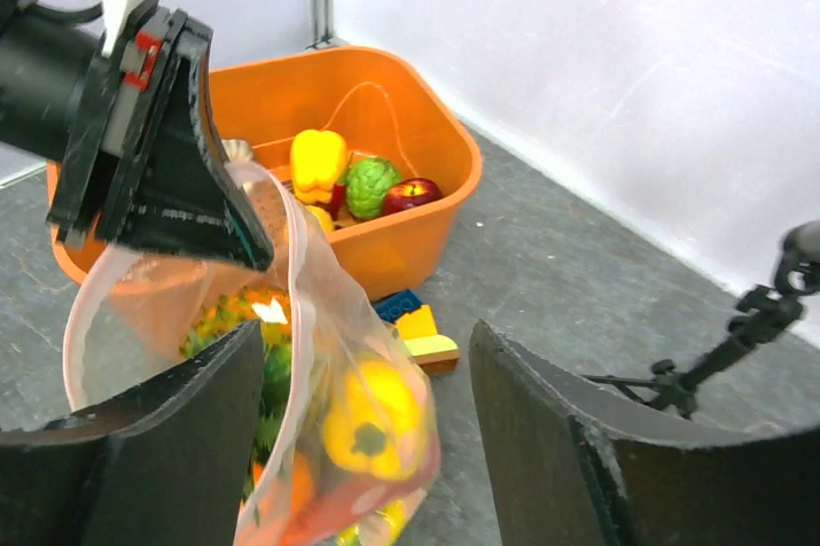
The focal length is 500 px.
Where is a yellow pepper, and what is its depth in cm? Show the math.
Location: (318, 150)
Edges: (290, 167), (345, 167)
Size in pixels = 345 − 290 = 55 px
True size ≈ 6.6 cm
Distance = focal length × true size ÷ size in pixels = 500 × 6.6 ÷ 55 = 60.0 cm
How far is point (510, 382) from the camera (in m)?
0.104
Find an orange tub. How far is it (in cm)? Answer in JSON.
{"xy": [348, 90], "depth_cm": 61.3}
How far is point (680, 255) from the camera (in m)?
0.635
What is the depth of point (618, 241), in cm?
64.3
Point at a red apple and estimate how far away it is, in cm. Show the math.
Location: (415, 190)
Edges: (383, 201), (437, 186)
Size in pixels = √((437 − 383)² + (201 − 186)²) = 56 px
True size ≈ 5.9 cm
Distance = focal length × true size ÷ size in pixels = 500 × 5.9 ÷ 56 = 52.7 cm
